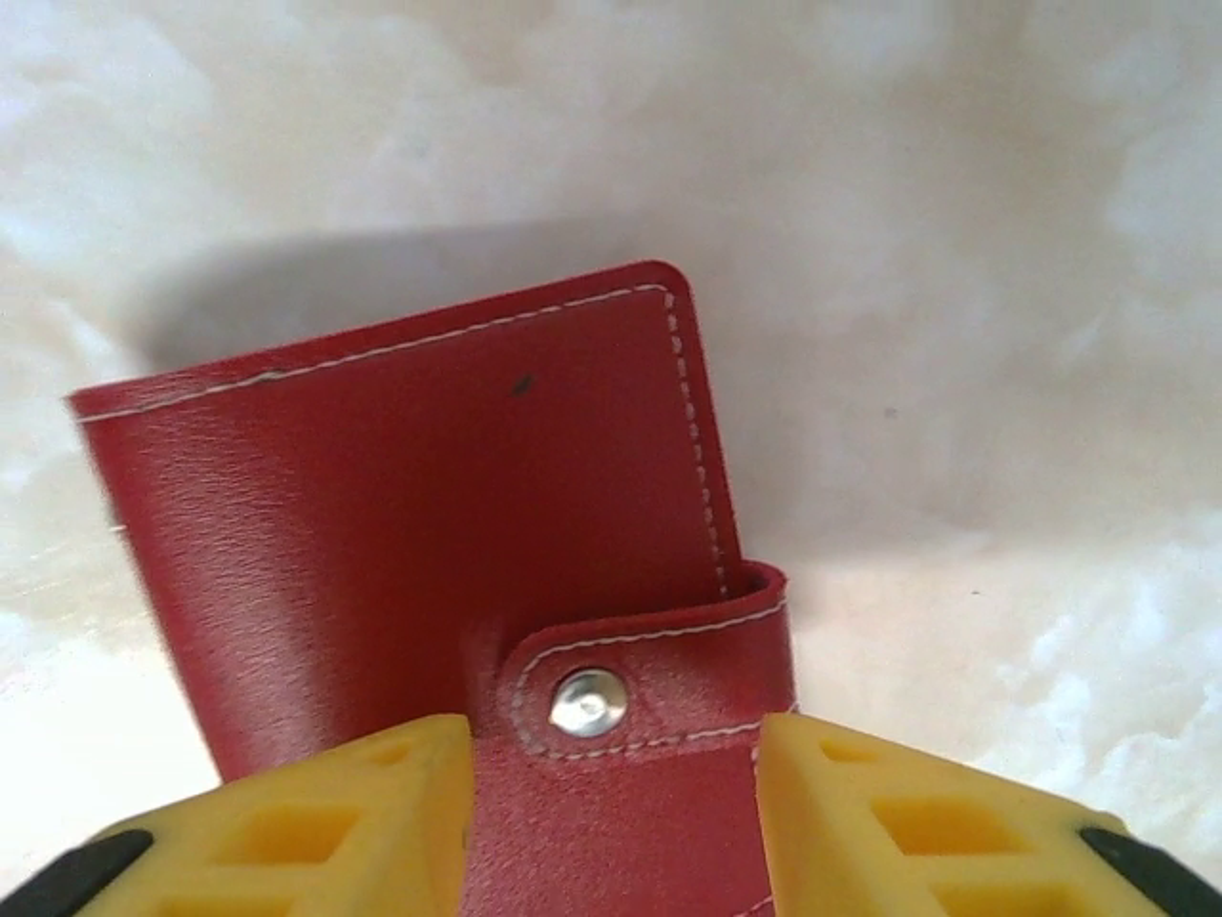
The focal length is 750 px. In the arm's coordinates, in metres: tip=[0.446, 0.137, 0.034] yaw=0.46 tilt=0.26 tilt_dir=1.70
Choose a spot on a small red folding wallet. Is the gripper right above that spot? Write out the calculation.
Small red folding wallet: pixel (451, 511)
Where the gripper would land: (612, 729)
Gap right in the picture ≈ -0.019 m
Gap up in the picture ≈ 0.029 m
Picture right, in the arm's axes = (cos(yaw), sin(yaw)) = (cos(0.46), sin(0.46)) = (0.896, 0.444)
Picture up, in the arm's axes = (-sin(yaw), cos(yaw)) = (-0.444, 0.896)
Move = gap right × picture right + gap up × picture up = -0.019 × (0.896, 0.444) + 0.029 × (-0.444, 0.896) = (-0.030, 0.018) m
New position = tip + move = (0.446, 0.137) + (-0.030, 0.018) = (0.416, 0.155) m
Distance to move = √((-0.030)² + 0.018²) = 0.035 m
Lined up (within 0.02 m)? 0.035 ≥ 0.02, so no
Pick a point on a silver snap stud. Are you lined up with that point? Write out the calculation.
Silver snap stud: pixel (592, 698)
Where the gripper would land: (612, 729)
Gap right in the picture ≈ -0.002 m
Gap up in the picture ≈ 0.004 m
Picture right, in the arm's axes = (cos(yaw), sin(yaw)) = (cos(0.46), sin(0.46)) = (0.896, 0.444)
Picture up, in the arm's axes = (-sin(yaw), cos(yaw)) = (-0.444, 0.896)
Move = gap right × picture right + gap up × picture up = -0.002 × (0.896, 0.444) + 0.004 × (-0.444, 0.896) = (-0.004, 0.003) m
New position = tip + move = (0.446, 0.137) + (-0.004, 0.003) = (0.442, 0.140) m
Distance to move = √((-0.004)² + 0.003²) = 0.005 m
Lined up (within 0.02 m)? 0.005 < 0.02, so yes
